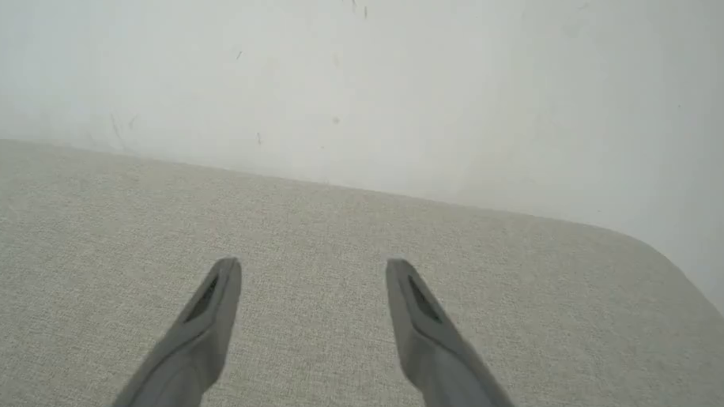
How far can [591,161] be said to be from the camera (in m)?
0.624

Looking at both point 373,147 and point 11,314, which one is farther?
point 373,147

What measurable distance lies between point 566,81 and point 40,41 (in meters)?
0.807

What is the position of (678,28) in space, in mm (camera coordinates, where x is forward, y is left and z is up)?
(525, -391, 218)

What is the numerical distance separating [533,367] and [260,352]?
20.0 cm

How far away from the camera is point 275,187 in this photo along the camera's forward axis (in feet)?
1.554

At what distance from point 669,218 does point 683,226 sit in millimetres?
30

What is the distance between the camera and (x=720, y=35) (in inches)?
20.72

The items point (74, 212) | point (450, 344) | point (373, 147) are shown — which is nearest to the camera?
point (450, 344)

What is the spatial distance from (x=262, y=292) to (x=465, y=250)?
218mm

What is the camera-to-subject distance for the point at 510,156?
62.9 centimetres

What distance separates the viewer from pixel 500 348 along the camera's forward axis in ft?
1.002

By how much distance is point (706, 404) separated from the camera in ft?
1.006

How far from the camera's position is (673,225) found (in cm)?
67.0

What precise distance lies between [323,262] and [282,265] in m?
0.038

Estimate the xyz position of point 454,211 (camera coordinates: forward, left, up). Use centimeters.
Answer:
(49.5, -11.1, -1.0)

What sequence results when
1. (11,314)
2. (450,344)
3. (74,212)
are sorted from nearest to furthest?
(450,344)
(11,314)
(74,212)

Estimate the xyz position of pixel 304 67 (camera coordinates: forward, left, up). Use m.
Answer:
(0.581, 0.087, 0.201)

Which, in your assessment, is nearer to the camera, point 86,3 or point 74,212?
point 74,212

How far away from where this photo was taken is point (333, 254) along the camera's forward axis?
367 millimetres

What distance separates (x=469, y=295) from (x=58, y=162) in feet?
1.693

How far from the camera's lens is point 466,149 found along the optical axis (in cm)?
63.0

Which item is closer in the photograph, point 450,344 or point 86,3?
point 450,344
